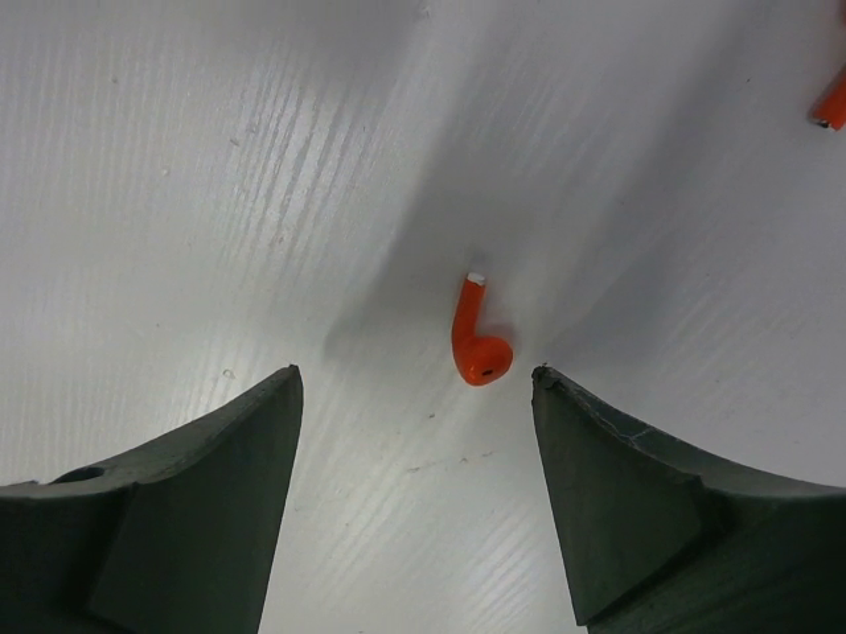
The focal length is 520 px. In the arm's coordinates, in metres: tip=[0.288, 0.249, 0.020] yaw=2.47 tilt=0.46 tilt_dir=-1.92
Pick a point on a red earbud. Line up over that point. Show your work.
Red earbud: pixel (483, 357)
Where the gripper would land: (422, 358)
Error right in the picture ≈ 0.018 m
Error up in the picture ≈ 0.007 m
Picture right, in the arm's axes = (cos(yaw), sin(yaw)) = (cos(2.47), sin(2.47)) = (-0.783, 0.622)
Picture up, in the arm's axes = (-sin(yaw), cos(yaw)) = (-0.622, -0.783)
Move = error right * picture right + error up * picture up = 0.018 * (-0.783, 0.622) + 0.007 * (-0.622, -0.783) = (-0.018, 0.006) m
Goal = tip + move = (0.288, 0.249) + (-0.018, 0.006) = (0.270, 0.255) m
Distance to move = sqrt((-0.018)^2 + 0.006^2) = 0.019 m
Lined up before the move (within 0.02 m)? 0.019 < 0.02, so yes
